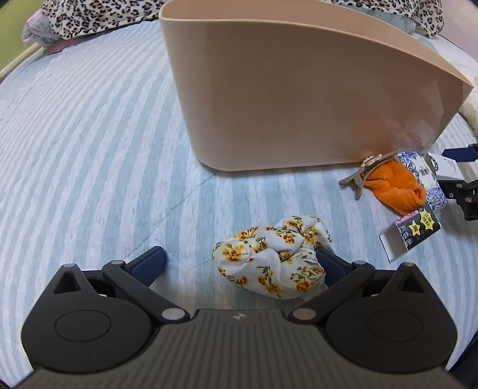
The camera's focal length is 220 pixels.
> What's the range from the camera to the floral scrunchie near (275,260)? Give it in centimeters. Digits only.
10.9
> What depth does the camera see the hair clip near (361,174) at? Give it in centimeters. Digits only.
16.0
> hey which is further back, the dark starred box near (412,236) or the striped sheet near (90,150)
striped sheet
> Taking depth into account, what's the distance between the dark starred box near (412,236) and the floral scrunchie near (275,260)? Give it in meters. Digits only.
0.102
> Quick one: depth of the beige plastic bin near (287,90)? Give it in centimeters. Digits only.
10.4
